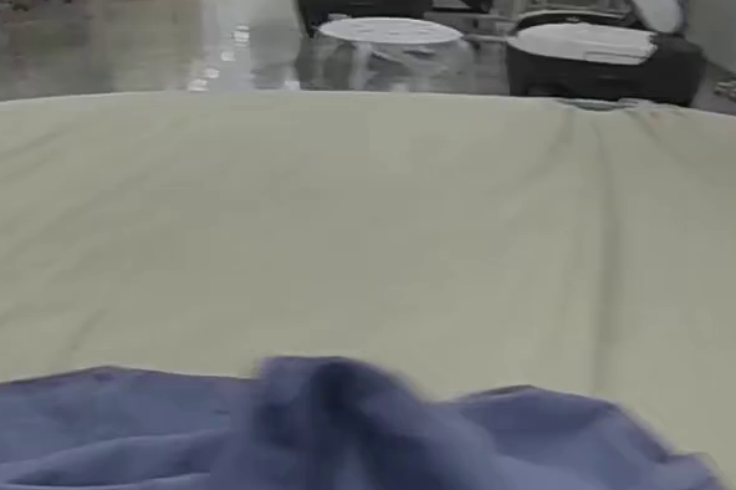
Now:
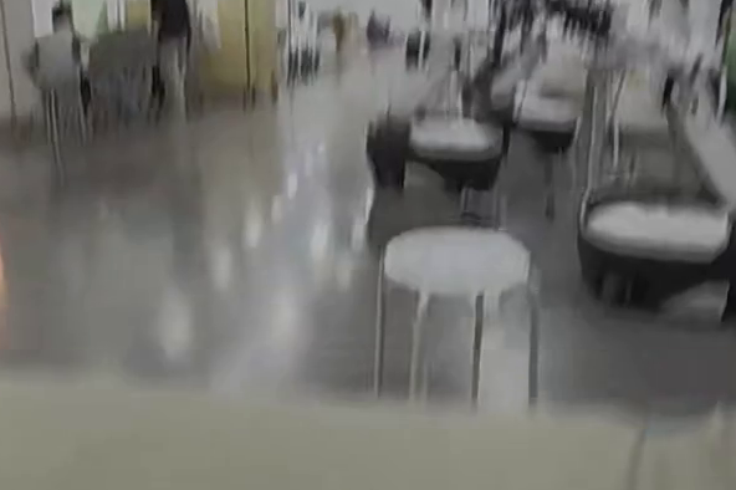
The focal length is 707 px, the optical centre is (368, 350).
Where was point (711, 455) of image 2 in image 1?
[642, 128]
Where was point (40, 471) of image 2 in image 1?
[15, 148]
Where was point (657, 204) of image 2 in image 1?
[582, 25]
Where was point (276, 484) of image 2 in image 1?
[244, 132]
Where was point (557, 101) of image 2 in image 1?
out of view
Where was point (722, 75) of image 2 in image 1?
out of view
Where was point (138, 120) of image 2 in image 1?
out of view
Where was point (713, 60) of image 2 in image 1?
out of view
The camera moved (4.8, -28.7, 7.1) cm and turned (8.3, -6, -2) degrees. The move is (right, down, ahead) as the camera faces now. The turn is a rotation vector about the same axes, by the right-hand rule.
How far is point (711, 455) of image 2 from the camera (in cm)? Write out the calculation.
Same point in image 1: (642, 128)
Lens distortion: too large to triangulate
Depth by eye ~ 79.7 cm
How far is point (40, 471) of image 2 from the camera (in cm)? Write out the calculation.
Same point in image 1: (15, 148)
Lens distortion: too large to triangulate
Depth by eye ~ 77.4 cm
